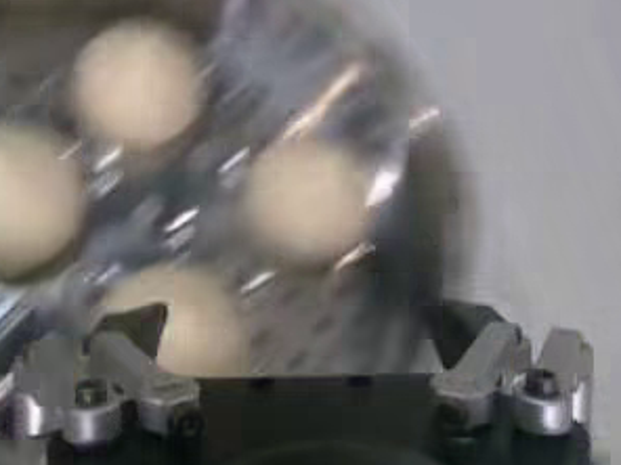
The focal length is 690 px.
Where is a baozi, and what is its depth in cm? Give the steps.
Position in the image: (137, 80)
Edge pixels: (79, 114), (195, 56)
Span in pixels = sqrt((195 - 79)^2 + (114 - 56)^2) = 130 px
Physical span ≈ 7.0 cm
Distance from the camera = focal length * physical span / span in pixels = 690 * 7.0 / 130 = 37.2 cm
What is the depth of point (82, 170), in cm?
35.1
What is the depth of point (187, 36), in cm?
40.4
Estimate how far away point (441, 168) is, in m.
0.35
